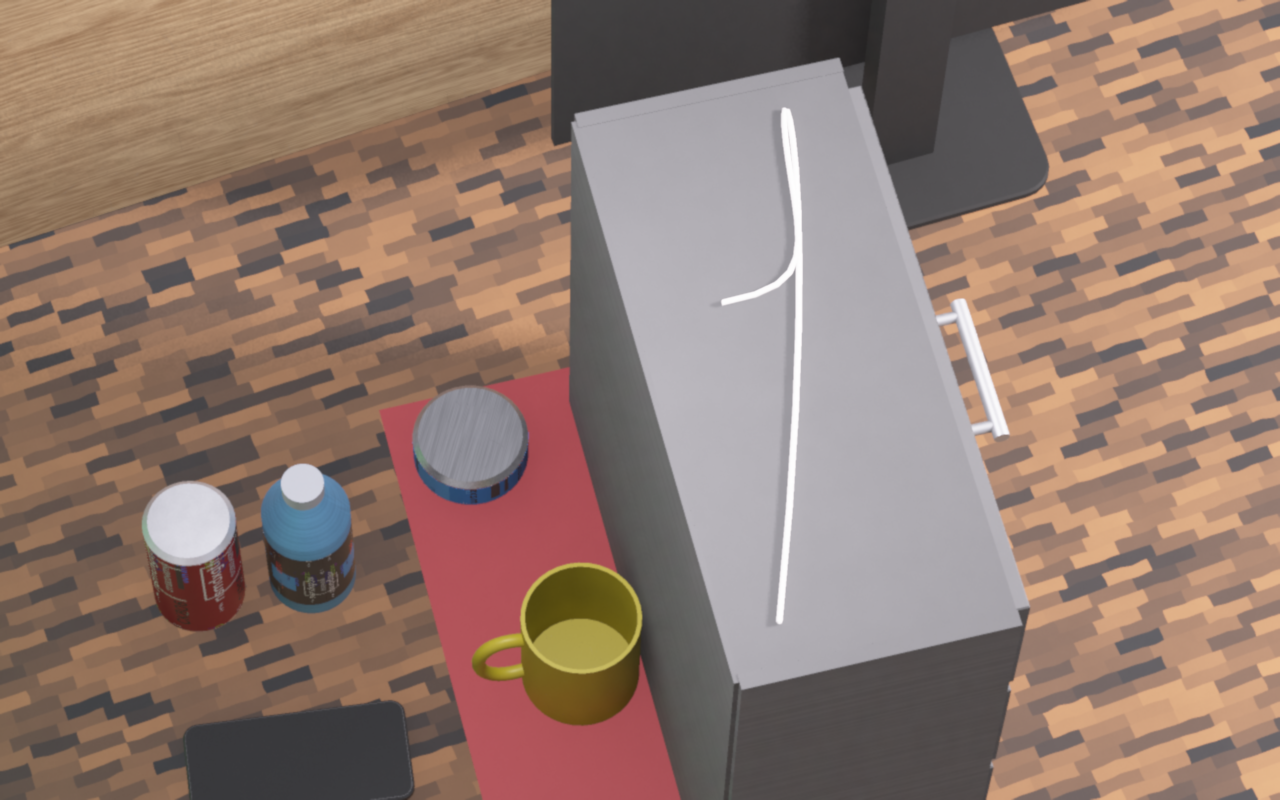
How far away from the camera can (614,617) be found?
3254 millimetres

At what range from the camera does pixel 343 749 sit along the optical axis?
10.570 feet

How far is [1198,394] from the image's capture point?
11.067ft

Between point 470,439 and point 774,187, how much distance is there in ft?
1.398

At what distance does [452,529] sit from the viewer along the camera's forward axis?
3.311 m

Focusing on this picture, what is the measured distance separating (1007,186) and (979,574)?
0.652 meters

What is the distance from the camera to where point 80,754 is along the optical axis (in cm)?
322.5

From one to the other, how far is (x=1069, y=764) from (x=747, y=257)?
1.679 ft

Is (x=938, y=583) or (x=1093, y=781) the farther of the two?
(x=1093, y=781)

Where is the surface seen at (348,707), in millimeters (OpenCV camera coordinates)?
(-209, 221, 3237)

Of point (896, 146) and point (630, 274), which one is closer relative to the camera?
point (630, 274)

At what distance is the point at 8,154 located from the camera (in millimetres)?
4451

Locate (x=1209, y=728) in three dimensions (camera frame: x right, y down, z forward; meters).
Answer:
(0.410, 0.237, 3.250)

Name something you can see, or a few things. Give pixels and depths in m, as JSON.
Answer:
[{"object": "phone", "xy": [303, 755], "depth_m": 3.219}]

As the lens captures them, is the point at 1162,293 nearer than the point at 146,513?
No

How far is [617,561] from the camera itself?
3279 mm

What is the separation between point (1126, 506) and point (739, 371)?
518mm

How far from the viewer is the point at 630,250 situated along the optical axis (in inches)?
116.29
